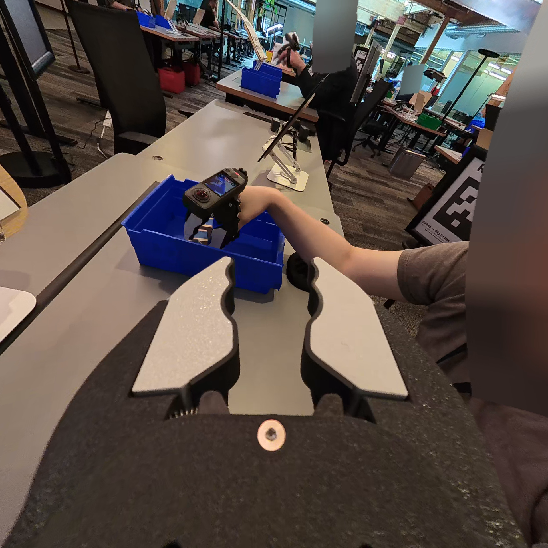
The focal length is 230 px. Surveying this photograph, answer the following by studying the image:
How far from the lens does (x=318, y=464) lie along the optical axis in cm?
4.5

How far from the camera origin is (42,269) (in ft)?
1.300

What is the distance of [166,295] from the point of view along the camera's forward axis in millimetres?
426

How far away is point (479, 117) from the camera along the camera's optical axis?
4649 millimetres

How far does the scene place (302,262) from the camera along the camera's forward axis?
573 millimetres

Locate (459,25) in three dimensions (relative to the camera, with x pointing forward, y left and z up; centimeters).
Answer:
(485.7, -391.6, 525.4)

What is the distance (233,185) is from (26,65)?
2.283ft

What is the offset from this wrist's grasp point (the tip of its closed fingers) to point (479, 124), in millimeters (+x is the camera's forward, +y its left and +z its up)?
(4322, -3990, 2905)

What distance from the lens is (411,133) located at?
15.922 feet

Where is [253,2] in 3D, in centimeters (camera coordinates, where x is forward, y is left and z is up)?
(480.3, 42.6, 566.7)

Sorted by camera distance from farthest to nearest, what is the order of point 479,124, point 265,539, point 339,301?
point 479,124 > point 339,301 > point 265,539

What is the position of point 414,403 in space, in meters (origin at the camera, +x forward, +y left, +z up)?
(0.060, -0.037, -0.034)

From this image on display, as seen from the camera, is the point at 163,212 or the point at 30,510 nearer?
the point at 30,510

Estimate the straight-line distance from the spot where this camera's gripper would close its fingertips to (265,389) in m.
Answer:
0.287

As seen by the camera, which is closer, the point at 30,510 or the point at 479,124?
the point at 30,510

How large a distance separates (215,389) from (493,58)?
296.42 inches

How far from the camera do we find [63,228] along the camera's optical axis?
0.468m

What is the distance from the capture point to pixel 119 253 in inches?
18.18

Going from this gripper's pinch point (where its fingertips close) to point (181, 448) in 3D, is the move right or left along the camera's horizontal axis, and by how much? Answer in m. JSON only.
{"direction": "left", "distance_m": 0.018}

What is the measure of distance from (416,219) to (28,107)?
2.812 meters

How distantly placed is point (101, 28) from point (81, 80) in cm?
318.1

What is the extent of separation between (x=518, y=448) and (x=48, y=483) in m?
0.406

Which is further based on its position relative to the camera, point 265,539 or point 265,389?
point 265,389

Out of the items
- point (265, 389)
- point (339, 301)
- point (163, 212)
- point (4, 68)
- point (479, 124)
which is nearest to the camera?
point (339, 301)

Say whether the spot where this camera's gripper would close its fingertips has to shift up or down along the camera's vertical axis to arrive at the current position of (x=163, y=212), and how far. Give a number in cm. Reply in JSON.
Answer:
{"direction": "up", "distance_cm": 13.2}

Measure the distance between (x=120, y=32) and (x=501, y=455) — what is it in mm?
1802

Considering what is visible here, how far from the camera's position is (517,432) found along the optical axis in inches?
10.23
